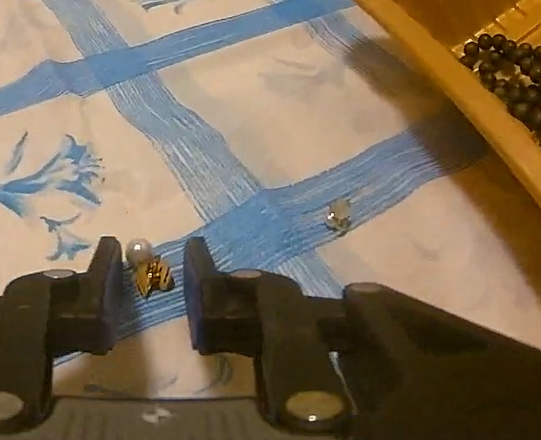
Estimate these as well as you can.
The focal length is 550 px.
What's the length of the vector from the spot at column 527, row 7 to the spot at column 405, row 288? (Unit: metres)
about 0.17 metres
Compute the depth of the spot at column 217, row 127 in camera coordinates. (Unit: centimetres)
about 21 centimetres
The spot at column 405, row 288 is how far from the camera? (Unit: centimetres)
about 17 centimetres
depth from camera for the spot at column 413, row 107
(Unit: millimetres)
about 230 millimetres
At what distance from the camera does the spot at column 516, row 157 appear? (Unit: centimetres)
about 16 centimetres
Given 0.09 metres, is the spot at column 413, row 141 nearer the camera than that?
no
